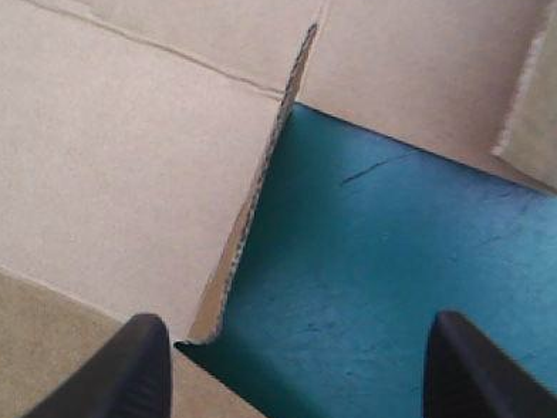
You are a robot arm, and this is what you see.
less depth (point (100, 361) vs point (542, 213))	point (100, 361)
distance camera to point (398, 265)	26.5cm
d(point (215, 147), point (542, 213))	12.5cm
